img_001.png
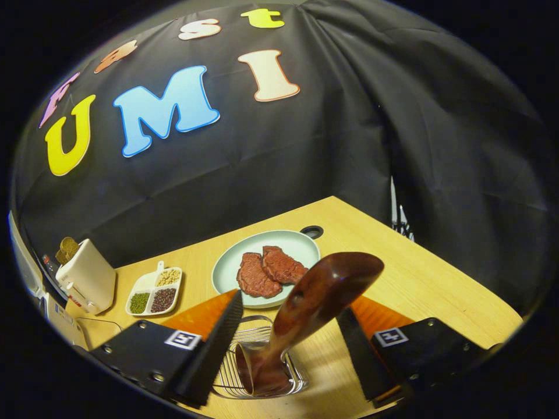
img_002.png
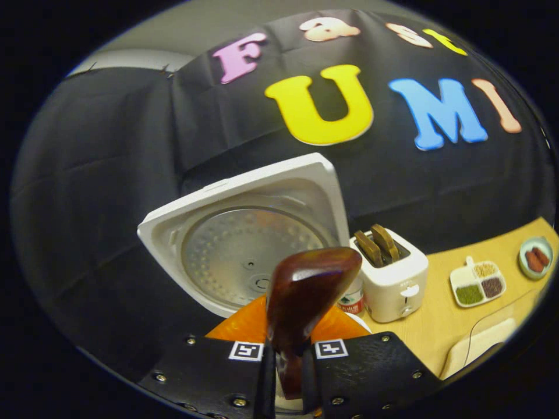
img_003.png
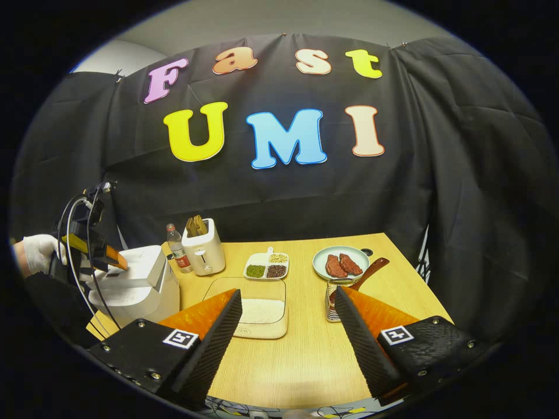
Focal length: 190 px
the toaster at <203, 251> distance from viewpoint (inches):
22.4
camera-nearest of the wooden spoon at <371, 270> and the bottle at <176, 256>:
wooden spoon
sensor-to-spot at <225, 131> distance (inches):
30.2
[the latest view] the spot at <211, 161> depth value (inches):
31.7
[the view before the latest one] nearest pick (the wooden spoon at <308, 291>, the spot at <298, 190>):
wooden spoon at <308, 291>
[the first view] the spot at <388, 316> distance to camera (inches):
3.2
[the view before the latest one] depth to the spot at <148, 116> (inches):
26.2
